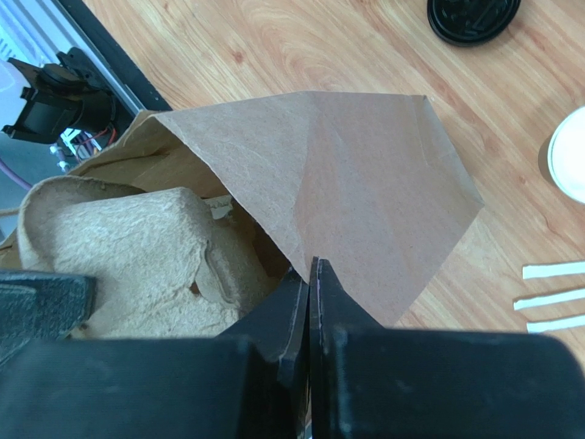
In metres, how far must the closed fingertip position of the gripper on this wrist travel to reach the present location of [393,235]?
0.063

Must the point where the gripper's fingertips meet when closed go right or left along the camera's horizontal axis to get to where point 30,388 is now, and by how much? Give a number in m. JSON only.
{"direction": "left", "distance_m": 0.028}

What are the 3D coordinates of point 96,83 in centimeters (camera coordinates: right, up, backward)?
(-27.7, 19.2, -56.5)

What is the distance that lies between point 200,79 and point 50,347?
54.4 centimetres

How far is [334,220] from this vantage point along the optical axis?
0.156 metres

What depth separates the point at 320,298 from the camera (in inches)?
3.89

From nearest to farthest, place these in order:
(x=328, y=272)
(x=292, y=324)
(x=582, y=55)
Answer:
(x=292, y=324) < (x=328, y=272) < (x=582, y=55)

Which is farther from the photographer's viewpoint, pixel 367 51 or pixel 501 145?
pixel 367 51

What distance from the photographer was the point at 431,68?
43.9 cm

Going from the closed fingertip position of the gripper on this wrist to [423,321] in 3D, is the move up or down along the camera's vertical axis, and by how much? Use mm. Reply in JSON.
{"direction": "down", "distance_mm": 106}

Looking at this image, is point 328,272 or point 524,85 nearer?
point 328,272

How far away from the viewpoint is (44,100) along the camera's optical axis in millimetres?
447

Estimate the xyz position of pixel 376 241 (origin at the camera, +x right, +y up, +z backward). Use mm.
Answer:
(38, -10, -178)

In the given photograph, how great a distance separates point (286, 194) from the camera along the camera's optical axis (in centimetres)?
13.7

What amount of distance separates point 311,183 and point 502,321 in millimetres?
394

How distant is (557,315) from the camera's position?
1.374 feet

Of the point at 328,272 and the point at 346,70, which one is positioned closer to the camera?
the point at 328,272

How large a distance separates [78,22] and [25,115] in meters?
0.225

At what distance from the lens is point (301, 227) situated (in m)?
0.137

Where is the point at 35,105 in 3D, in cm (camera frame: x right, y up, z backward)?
(-28.4, 12.6, -44.4)

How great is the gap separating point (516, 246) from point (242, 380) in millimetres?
469

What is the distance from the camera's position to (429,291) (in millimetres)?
462

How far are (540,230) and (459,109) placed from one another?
0.530 ft

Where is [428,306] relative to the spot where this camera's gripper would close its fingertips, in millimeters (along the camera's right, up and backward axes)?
(157, -87, -314)

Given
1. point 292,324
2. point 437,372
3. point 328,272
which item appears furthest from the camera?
point 328,272

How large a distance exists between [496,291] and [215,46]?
465mm

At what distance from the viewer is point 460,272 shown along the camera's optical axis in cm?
44.8
